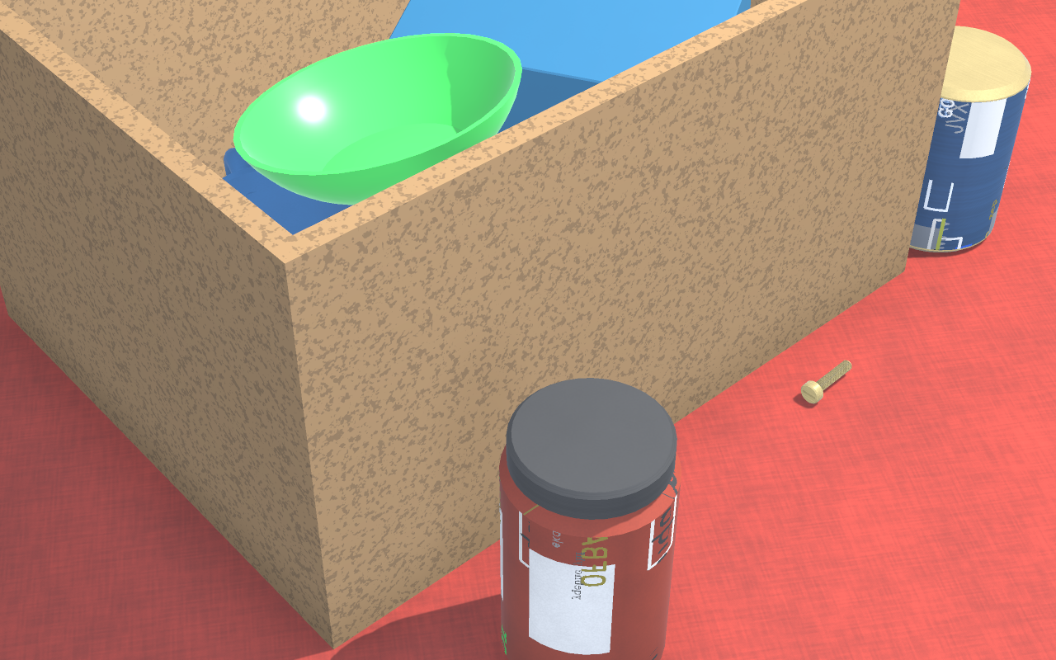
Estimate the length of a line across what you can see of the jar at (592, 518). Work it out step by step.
Actual size ~ 7.0 cm
Opposite edges: (500, 518), (676, 518)
Size in the image = 676 - 500 = 176 px
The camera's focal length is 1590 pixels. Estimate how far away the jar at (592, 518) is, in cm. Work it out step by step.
Distance = focal length * actual size / size in the image = 1590 * 7.0 / 176 = 63.2 cm
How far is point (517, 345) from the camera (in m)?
0.682
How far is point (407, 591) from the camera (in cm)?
72.2
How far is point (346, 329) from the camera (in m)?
0.600
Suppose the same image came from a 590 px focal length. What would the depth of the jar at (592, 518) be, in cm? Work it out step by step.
Distance = focal length * actual size / size in the image = 590 * 7.0 / 176 = 23.5 cm
